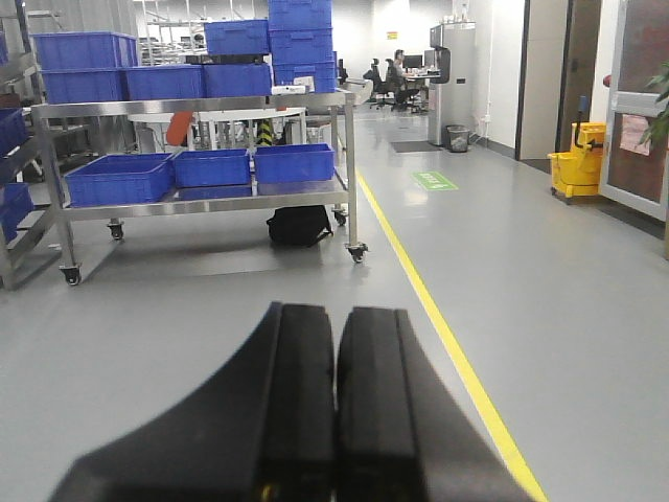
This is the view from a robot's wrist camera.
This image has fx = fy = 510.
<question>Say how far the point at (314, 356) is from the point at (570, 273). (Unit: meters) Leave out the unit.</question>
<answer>2.569</answer>
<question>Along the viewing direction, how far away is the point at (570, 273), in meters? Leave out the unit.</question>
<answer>2.391</answer>
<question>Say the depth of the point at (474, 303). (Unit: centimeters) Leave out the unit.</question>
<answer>214.3</answer>
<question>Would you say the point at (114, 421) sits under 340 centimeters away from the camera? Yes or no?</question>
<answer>yes</answer>
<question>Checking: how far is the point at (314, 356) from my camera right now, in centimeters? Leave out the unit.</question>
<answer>9.3</answer>
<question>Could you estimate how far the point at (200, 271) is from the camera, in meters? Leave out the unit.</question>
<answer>2.570</answer>
